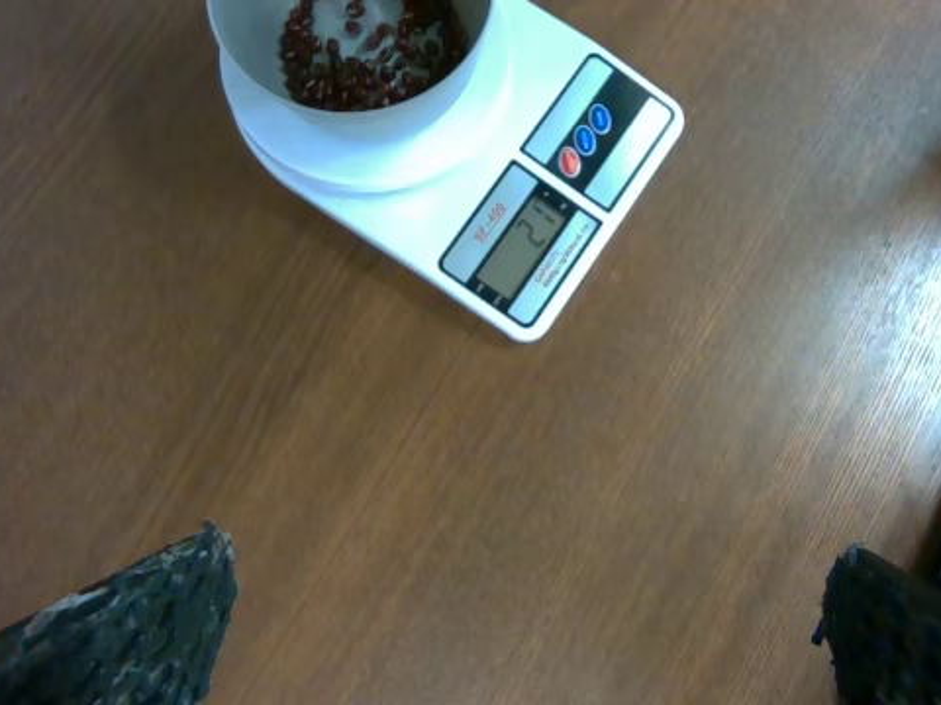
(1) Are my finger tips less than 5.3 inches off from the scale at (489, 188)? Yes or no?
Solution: no
